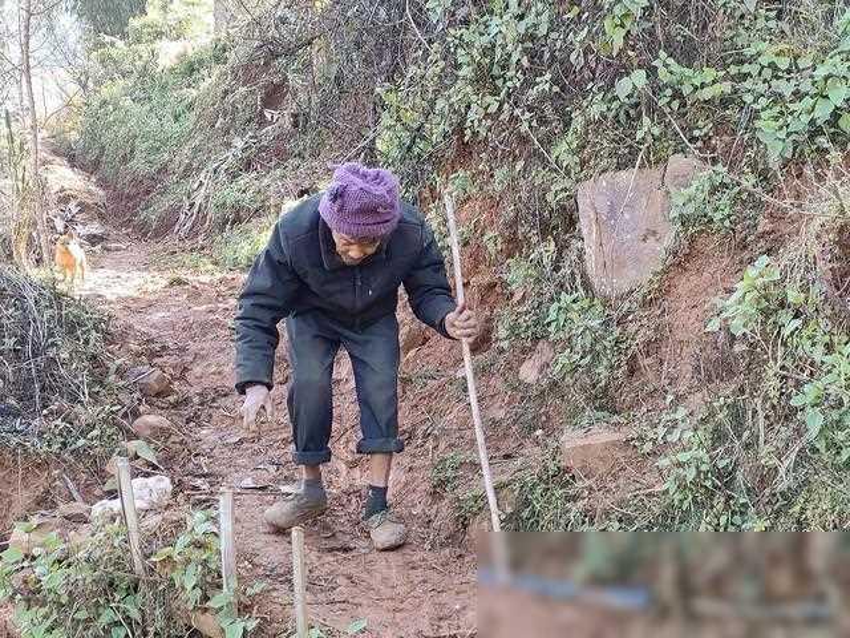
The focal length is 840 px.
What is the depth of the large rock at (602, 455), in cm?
336.7
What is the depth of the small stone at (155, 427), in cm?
472.3
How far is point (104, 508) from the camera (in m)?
3.64
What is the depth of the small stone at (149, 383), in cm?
532.4
